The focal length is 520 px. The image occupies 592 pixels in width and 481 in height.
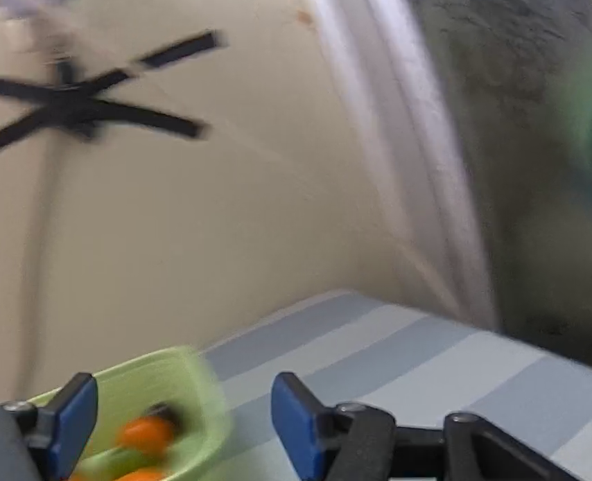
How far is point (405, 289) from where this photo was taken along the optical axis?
57.9 centimetres

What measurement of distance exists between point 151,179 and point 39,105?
0.128m

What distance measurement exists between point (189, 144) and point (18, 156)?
0.163 m

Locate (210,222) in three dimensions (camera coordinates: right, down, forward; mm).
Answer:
(-83, -17, 495)

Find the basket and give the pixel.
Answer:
[193, 406]

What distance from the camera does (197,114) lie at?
0.483 metres

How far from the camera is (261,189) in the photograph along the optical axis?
513mm

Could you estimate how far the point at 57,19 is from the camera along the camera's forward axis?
0.385m

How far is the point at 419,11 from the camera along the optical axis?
0.449 metres

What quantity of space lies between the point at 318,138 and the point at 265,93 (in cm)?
7.2

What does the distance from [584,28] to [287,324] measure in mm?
366

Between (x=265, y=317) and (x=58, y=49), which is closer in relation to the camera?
(x=58, y=49)

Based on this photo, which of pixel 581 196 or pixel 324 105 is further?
pixel 324 105

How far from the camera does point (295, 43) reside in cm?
51.8

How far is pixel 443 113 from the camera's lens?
48.1cm

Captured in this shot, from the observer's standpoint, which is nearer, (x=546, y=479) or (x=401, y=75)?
(x=546, y=479)

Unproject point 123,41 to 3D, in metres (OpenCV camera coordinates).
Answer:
(-0.157, -0.193, 0.449)

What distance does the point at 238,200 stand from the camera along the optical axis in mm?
504
